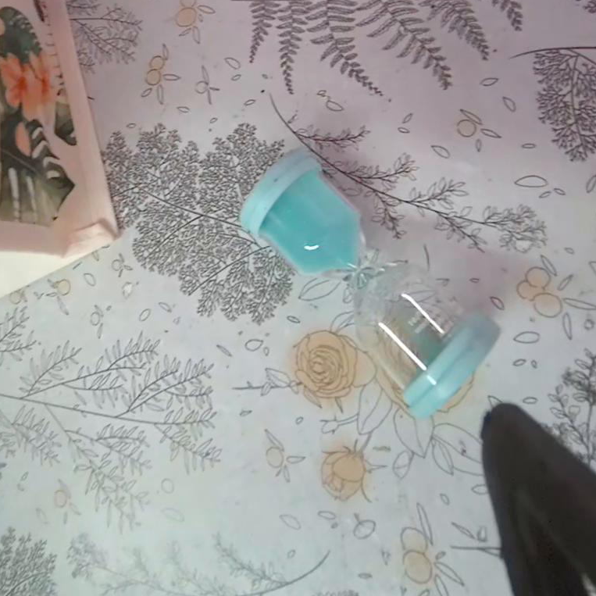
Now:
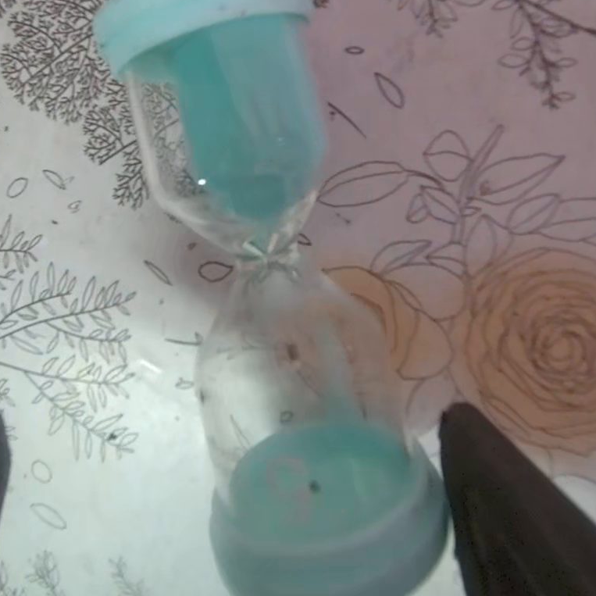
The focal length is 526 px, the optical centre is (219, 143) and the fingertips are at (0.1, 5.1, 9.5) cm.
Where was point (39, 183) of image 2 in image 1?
[156, 311]
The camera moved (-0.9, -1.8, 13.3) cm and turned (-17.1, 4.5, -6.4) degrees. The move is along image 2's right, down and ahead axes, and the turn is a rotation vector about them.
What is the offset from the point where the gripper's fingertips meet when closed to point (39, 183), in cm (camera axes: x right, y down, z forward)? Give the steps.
Match in image 1: (156, 311)
Lens distortion: small
Without the rotation = (156, 311) rotated by (17.1, -4.5, 6.4) degrees = (108, 140)
Shift in x = 108 - 39 = 69 px
Pixels from centre = 108 - 219 = -111 px
Depth = (focal length * move right - pixels from centre * move ahead) / shift = (526 * (-0.9) - (-111) * 13.3) / 69 = (-473.4 - (-1476.3)) / 69 = 1002.9 / 69 = 14.5 cm
Right of the camera = (x - centre x) * depth / focal length = (39 - 219) * 14.5 / 526 = -5.0 cm
Down from the camera = (y - centre y) * depth / focal length = (183 - 143) * 14.5 / 526 = 1.1 cm
Offset = (right, down, depth) - fingertips = (-5.0, 1.1, 14.5) - (0.1, 5.1, 9.5) = (-5.1, -4.0, 5.0) cm
Between the fingers? no
